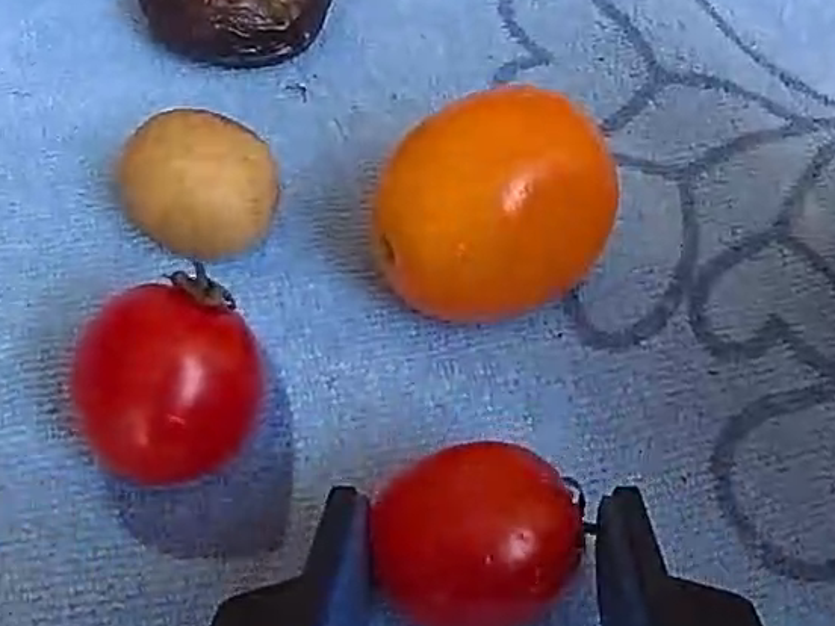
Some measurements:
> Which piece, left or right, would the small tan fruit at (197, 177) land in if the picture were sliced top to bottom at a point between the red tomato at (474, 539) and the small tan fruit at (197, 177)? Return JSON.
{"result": "left"}
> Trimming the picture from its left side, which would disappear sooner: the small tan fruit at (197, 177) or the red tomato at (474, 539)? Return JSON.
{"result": "the small tan fruit"}
